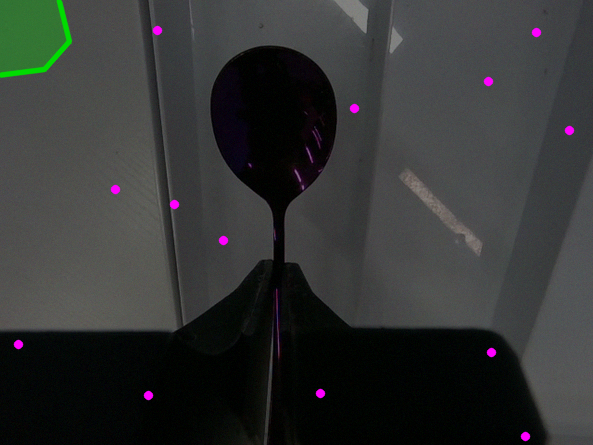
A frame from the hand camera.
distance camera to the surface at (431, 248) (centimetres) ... 18
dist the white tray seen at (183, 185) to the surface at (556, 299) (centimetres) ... 20
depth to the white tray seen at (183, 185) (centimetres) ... 18
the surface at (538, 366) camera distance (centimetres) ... 21
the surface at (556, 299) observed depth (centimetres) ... 19
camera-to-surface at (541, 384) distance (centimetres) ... 21
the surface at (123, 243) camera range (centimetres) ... 20
